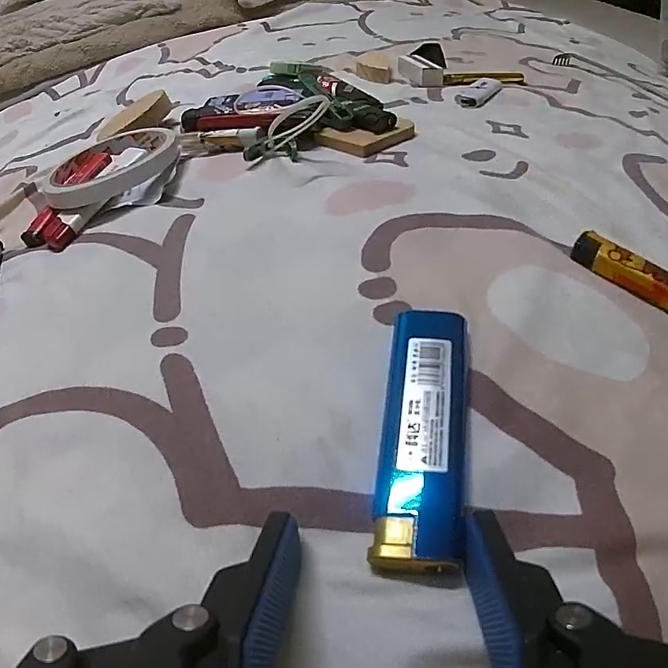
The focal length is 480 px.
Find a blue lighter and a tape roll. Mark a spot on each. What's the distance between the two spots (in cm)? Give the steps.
Blue lighter: pixel (419, 491), depth: about 11.8 cm
Tape roll: pixel (161, 146), depth: about 24.7 cm
Gap across the image: about 23.1 cm
Depth gap = 24.7 - 11.8 = 12.9 cm
Total distance = sqrt(gap across the image^2 + depth gap^2) = sqrt(23.1^2 + 12.9^2) = 26.5 cm
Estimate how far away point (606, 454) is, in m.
0.130
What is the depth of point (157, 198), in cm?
23.5
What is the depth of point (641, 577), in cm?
10.7
